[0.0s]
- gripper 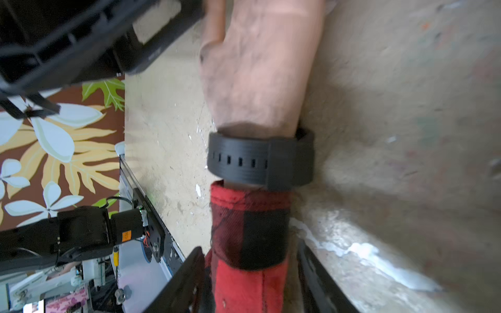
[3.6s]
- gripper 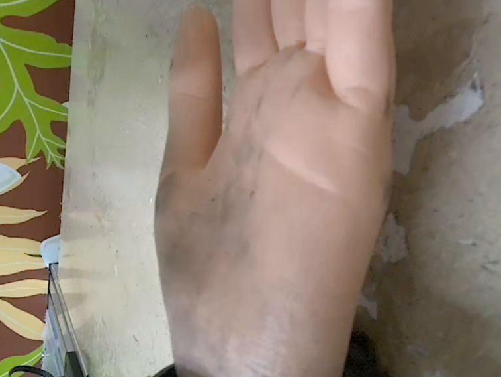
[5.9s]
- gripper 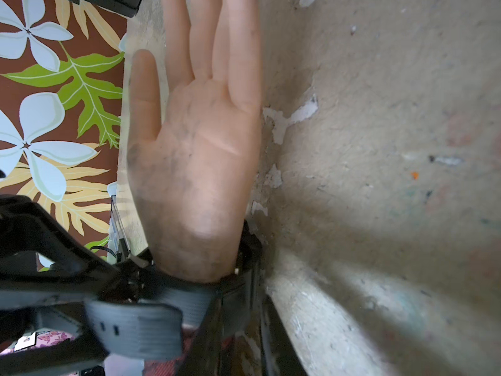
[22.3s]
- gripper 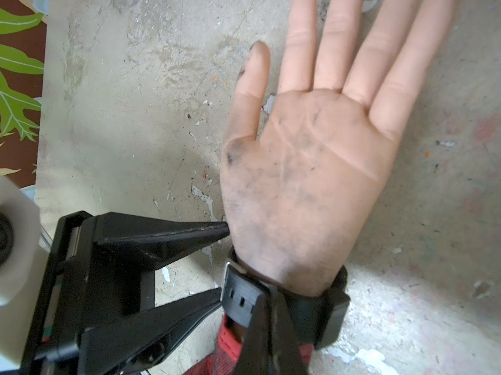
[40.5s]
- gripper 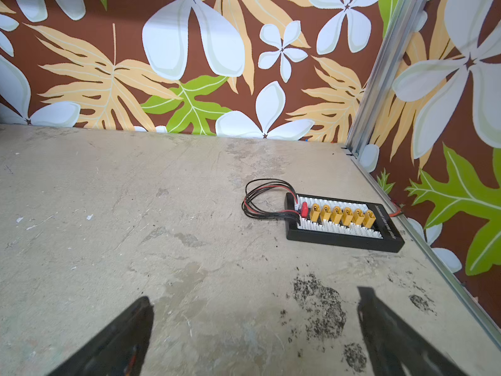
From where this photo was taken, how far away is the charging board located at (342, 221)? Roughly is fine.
27 cm.
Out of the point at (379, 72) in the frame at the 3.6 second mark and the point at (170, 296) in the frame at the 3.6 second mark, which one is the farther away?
The point at (170, 296) in the frame at the 3.6 second mark.
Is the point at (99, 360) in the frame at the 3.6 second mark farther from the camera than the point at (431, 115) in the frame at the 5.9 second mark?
Yes.
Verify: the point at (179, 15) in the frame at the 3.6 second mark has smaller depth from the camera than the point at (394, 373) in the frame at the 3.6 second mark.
No.
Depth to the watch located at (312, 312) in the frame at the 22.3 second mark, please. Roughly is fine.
9 cm.
